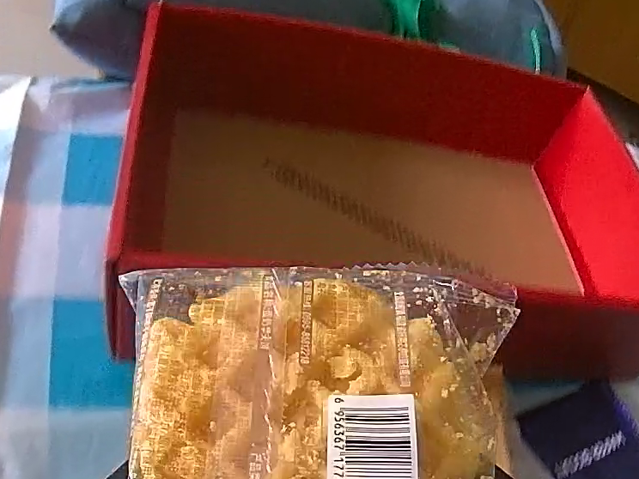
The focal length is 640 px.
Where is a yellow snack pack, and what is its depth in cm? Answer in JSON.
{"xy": [315, 415], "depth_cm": 12.0}
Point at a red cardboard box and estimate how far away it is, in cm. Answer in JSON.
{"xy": [276, 140], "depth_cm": 36.4}
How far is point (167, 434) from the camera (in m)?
0.117
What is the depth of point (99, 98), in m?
0.346
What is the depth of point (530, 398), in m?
0.315
